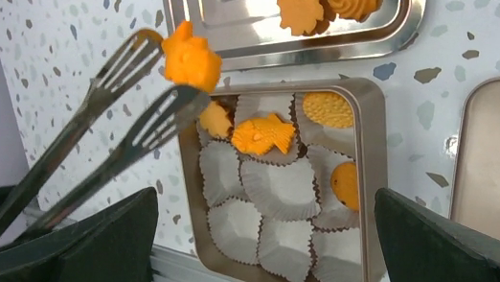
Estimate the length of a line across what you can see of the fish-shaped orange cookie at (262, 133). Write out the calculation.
True span ≈ 3.3 cm
Endpoints: (262, 118), (264, 154)
Span in pixels = √((264 − 262)² + (154 − 118)²) = 36 px
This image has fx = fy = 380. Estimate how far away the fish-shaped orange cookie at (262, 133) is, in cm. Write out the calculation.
Distance = focal length × true span ÷ span in pixels = 380 × 3.3 ÷ 36 = 34.8 cm
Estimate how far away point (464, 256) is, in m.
0.082
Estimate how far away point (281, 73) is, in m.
0.349
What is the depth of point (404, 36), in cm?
27.0
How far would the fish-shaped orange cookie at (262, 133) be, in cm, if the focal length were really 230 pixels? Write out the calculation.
Distance = focal length × true span ÷ span in pixels = 230 × 3.3 ÷ 36 = 21.1 cm
